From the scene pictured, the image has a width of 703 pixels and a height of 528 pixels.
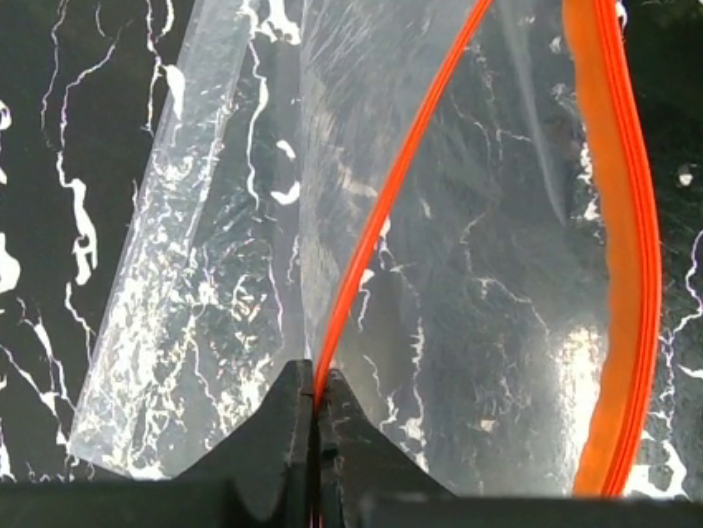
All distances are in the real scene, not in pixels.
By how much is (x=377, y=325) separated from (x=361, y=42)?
124 millimetres

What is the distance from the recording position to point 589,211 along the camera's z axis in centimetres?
26.7

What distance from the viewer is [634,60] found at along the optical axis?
0.880ft

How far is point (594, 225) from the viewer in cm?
26.7

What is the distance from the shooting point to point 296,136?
0.968ft

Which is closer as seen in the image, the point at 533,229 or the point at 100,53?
the point at 533,229

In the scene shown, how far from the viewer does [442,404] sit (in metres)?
0.274

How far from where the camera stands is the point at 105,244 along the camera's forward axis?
312 mm

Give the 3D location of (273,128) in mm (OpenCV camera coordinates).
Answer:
(-36, -62, 298)

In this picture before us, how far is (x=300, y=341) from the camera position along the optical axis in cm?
28.8

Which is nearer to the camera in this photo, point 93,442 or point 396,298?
point 396,298

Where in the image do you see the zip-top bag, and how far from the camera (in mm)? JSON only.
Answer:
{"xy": [457, 280], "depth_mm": 276}

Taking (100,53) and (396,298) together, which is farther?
(100,53)

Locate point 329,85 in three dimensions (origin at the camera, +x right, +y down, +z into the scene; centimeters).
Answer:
(-1.0, -7.9, 29.1)

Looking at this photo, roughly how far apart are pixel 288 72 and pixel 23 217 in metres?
0.154

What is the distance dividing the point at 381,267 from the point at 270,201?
60 millimetres

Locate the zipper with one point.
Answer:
[614, 230]

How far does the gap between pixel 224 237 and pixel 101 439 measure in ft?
0.381

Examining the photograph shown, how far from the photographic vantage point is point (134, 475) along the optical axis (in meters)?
0.300
